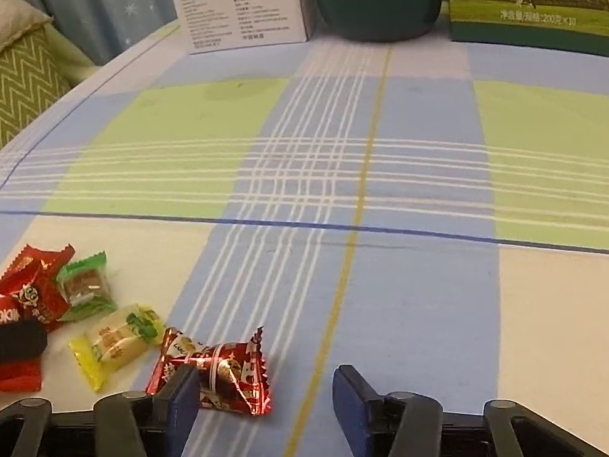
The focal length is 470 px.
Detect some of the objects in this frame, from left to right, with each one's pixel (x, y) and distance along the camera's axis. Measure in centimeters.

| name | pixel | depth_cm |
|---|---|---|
| green wrapped candy | [83, 283] | 22.5 |
| yellow wrapped candy | [122, 335] | 20.1 |
| red candy wrapper | [234, 377] | 16.3 |

